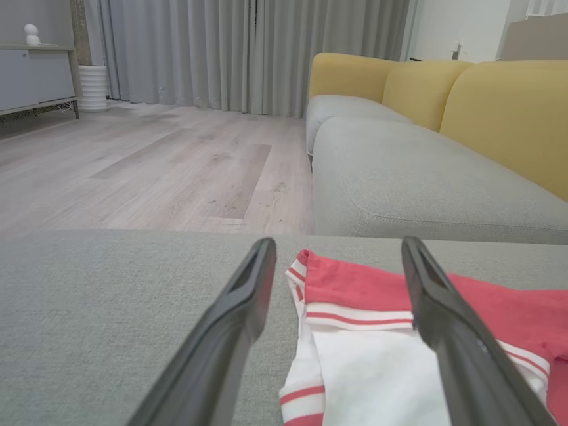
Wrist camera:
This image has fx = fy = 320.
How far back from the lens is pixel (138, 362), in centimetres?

21.3 centimetres

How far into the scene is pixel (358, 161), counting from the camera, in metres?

0.786 metres

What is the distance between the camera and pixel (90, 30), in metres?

3.164 metres

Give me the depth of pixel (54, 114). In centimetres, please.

271.2 centimetres

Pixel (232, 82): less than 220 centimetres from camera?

nope

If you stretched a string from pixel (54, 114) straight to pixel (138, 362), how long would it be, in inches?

122.5 inches

